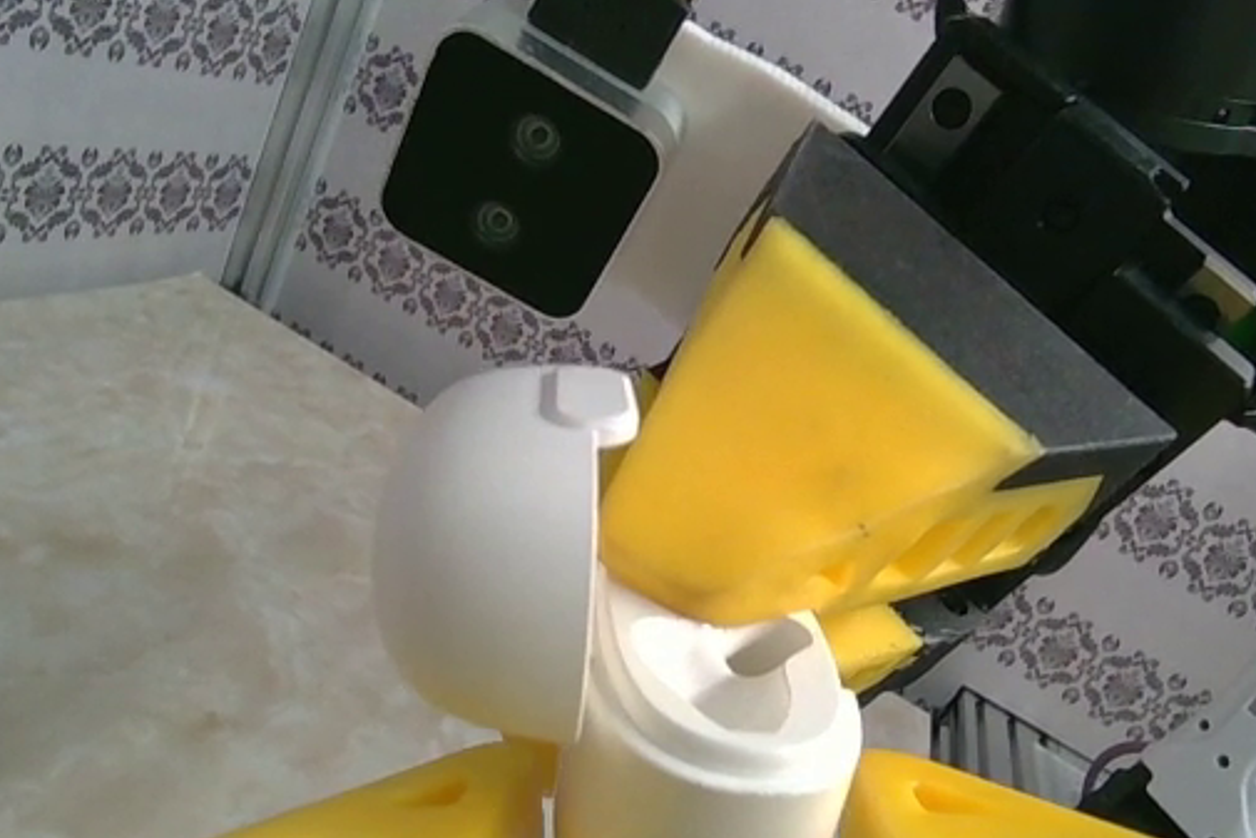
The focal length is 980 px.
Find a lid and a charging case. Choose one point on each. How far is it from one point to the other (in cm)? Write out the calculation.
Lid: pixel (488, 506), depth ≈ 6.9 cm
Charging case: pixel (710, 739), depth ≈ 7.0 cm
Offset across the image ≈ 2.3 cm
Depth offset = 7.0 − 6.9 = 0.1 cm
Straight-line distance = √(offset across the image² + depth offset²) = √(2.3² + 0.1²) = 2.3 cm
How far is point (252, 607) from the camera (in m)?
0.512
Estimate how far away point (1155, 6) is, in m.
0.178
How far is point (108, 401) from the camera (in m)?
0.609
